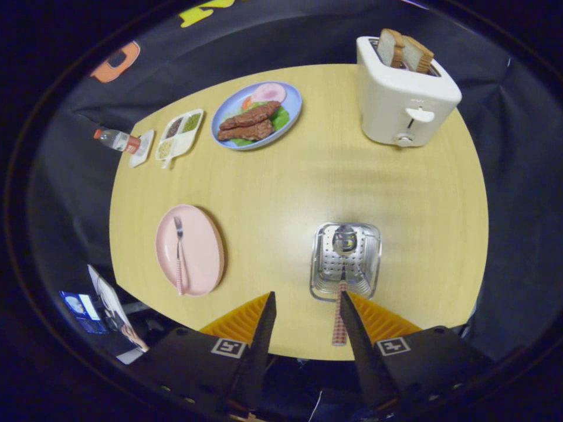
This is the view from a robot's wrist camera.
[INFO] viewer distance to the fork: 372 millimeters.
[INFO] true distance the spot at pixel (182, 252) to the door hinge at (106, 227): Not found.
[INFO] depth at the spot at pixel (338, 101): 315 millimeters.
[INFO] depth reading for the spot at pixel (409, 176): 262 millimeters.
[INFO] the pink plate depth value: 353 millimeters.
